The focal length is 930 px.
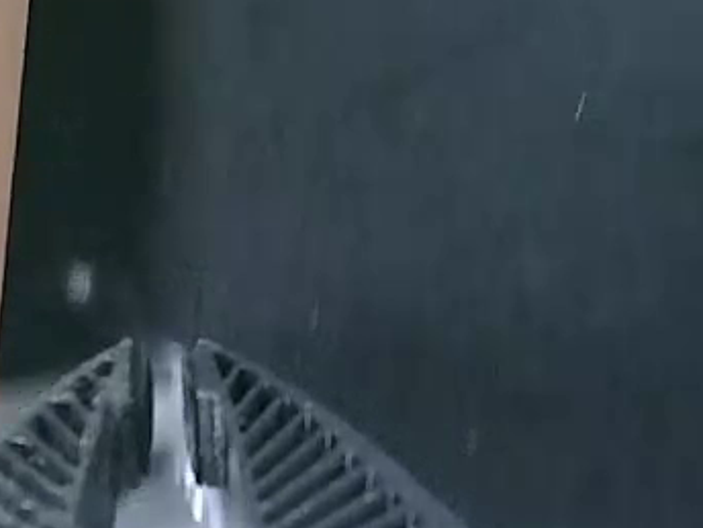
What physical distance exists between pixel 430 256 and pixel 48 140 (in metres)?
0.083

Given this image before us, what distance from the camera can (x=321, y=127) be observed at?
199mm

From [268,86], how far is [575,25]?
0.071m

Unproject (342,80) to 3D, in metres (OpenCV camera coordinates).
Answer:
(-0.002, -0.040, 0.202)

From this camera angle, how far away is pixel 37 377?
0.567 ft

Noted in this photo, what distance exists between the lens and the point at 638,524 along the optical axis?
188 millimetres

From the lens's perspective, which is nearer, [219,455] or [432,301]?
[219,455]

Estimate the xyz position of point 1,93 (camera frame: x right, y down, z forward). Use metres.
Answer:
(-0.065, -0.032, 0.166)

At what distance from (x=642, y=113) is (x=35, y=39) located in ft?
0.437

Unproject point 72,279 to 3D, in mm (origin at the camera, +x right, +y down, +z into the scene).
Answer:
(-55, 3, 180)

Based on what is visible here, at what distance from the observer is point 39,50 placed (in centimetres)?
19.2

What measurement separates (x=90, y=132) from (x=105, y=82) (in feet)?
0.039

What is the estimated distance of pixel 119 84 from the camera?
0.633ft

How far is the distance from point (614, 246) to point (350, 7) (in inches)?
3.02

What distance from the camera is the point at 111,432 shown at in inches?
4.37

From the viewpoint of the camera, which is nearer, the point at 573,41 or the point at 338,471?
the point at 338,471

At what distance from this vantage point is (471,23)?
21.2cm

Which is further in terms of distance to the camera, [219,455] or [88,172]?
[88,172]

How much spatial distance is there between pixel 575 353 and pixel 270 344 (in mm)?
62

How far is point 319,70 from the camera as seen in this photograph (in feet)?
0.663

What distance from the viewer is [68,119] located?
0.618 ft
